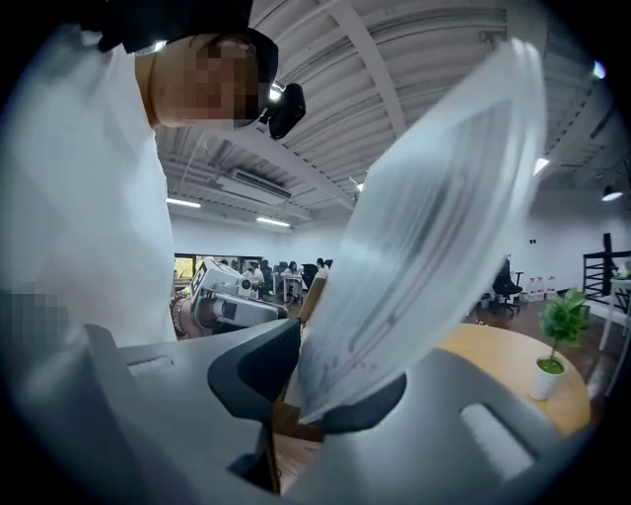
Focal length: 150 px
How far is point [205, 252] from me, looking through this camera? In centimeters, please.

422.2 centimeters

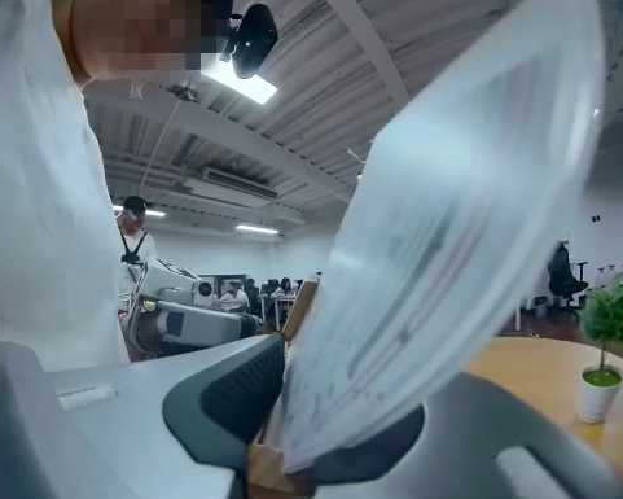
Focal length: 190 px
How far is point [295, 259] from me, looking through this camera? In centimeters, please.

519.6 centimeters

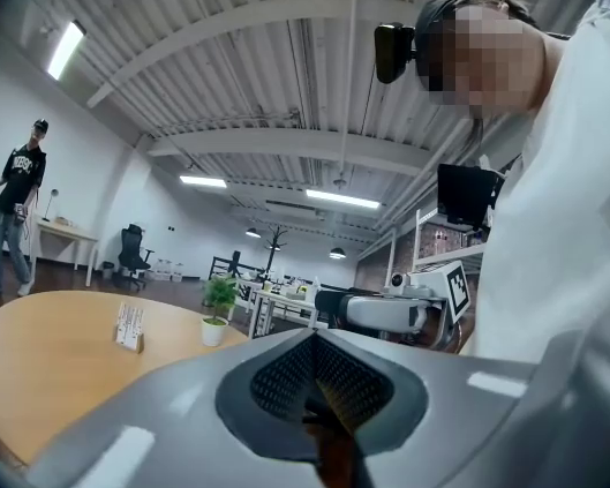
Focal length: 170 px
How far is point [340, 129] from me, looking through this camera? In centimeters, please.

215.0 centimeters

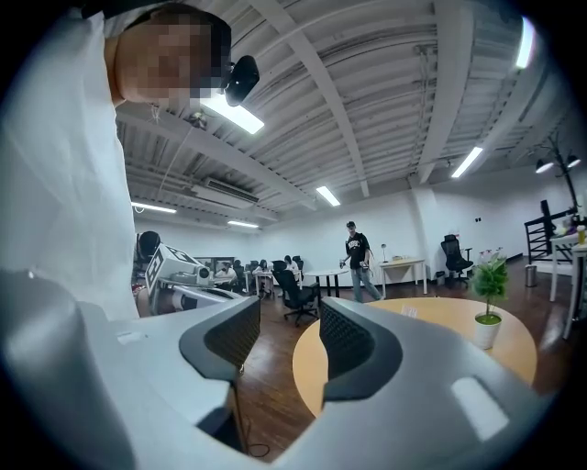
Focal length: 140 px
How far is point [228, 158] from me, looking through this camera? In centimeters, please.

203.2 centimeters

